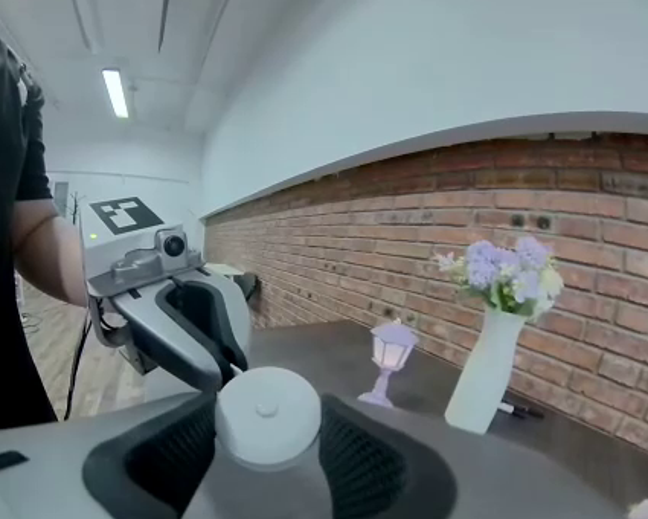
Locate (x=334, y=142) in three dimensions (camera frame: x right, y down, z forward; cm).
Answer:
(6.1, -51.3, 99.0)

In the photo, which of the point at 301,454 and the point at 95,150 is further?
the point at 95,150

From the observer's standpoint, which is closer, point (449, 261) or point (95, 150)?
point (449, 261)

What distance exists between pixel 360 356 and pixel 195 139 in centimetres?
478.6

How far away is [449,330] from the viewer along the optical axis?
699 millimetres

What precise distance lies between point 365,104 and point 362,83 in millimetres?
113

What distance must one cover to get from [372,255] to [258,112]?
1601 mm

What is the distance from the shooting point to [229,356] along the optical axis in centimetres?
11.7

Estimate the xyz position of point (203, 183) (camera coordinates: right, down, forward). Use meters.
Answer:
(-2.069, -1.403, 3.642)

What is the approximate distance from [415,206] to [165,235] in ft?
2.742

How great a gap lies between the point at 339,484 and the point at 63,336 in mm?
2819

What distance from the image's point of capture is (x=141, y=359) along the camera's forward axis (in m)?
0.146

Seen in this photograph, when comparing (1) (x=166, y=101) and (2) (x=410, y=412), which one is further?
(1) (x=166, y=101)

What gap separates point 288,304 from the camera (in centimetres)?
144.2

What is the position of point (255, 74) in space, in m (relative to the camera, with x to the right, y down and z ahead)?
(-0.555, -1.806, 1.861)

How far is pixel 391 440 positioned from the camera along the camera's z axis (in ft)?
0.209

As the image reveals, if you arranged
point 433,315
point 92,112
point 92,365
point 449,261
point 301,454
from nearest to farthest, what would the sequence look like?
point 301,454 → point 449,261 → point 433,315 → point 92,365 → point 92,112

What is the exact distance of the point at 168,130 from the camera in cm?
340.0

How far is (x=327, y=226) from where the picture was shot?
1.211 m

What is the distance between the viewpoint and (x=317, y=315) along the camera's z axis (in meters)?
1.211

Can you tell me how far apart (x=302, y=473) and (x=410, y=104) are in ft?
3.156

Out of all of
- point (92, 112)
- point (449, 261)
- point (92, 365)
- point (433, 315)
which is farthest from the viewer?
point (92, 112)

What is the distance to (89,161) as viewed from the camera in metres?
2.525
